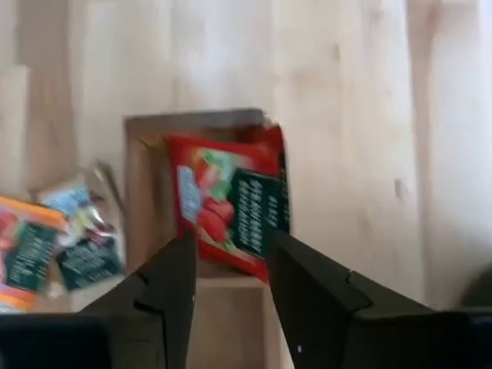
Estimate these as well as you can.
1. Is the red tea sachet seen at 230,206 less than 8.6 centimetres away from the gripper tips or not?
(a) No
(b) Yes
(b)
